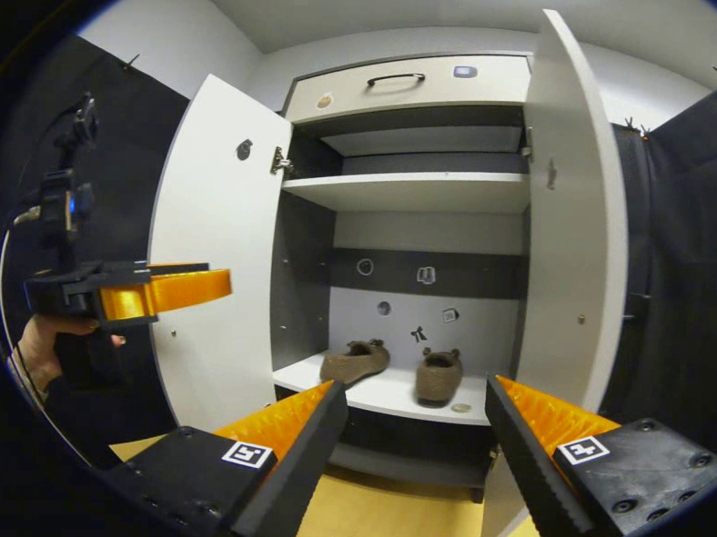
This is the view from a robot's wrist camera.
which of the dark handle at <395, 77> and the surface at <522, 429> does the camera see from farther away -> dark handle at <395, 77>
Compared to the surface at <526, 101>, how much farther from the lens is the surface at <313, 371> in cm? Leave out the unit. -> 26.2
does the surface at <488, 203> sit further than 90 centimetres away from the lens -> no
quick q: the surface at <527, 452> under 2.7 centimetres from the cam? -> no
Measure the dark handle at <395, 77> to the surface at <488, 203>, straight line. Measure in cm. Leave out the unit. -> 37.2
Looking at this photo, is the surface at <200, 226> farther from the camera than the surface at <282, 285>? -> no
